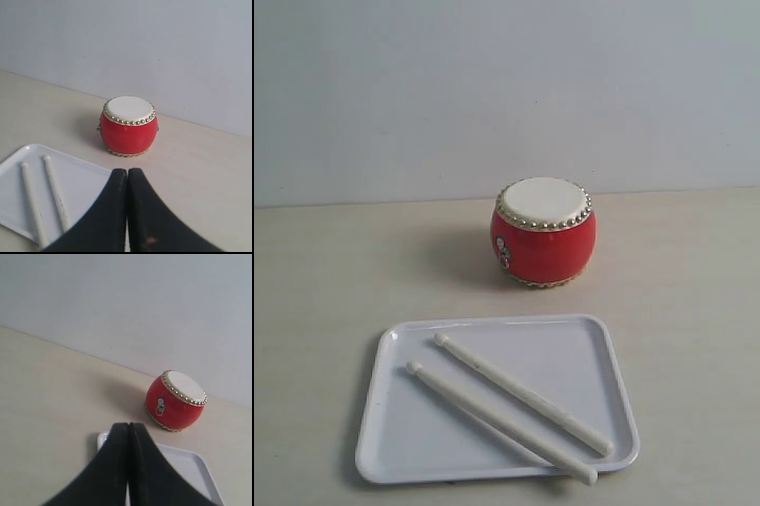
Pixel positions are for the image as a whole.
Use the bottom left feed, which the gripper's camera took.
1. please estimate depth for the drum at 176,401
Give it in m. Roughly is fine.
Depth: 0.61 metres.
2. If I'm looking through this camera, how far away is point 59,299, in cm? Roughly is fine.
It's about 67 centimetres away.
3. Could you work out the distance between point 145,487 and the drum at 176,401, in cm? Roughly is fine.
My estimate is 55 centimetres.
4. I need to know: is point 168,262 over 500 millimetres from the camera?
yes
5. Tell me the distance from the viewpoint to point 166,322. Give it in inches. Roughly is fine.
Maybe 29 inches.
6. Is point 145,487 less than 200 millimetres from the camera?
yes
